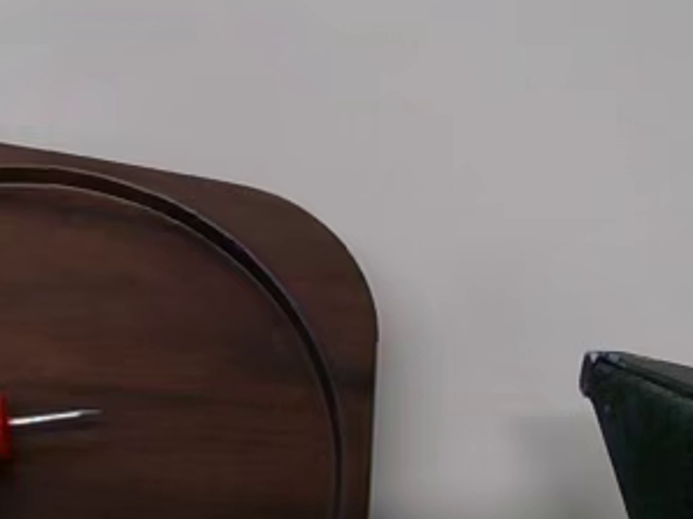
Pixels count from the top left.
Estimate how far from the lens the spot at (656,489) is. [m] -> 0.094 m.
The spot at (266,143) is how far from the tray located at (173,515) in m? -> 0.072 m.
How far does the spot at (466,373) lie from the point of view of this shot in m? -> 0.133 m.
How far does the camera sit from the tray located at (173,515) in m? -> 0.106 m.
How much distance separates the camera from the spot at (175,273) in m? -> 0.129 m.
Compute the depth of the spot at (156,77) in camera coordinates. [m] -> 0.163 m.
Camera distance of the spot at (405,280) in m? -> 0.143 m.
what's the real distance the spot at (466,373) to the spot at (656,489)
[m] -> 0.042 m.
